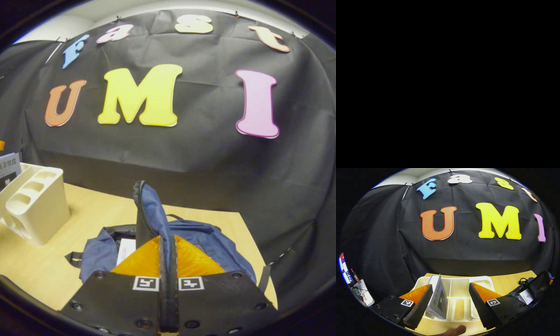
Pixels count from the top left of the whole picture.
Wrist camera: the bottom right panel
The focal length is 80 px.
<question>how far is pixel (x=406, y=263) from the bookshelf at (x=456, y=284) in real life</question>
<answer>63.7 cm</answer>
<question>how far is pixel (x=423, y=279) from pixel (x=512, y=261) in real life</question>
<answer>63.3 cm</answer>
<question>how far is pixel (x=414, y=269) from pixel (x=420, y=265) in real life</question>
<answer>11.6 cm</answer>
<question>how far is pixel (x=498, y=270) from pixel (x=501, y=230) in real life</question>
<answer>34.8 cm</answer>
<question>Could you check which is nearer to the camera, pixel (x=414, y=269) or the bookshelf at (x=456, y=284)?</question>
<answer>The bookshelf at (x=456, y=284)</answer>
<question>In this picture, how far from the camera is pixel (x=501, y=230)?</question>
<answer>39.0 cm</answer>
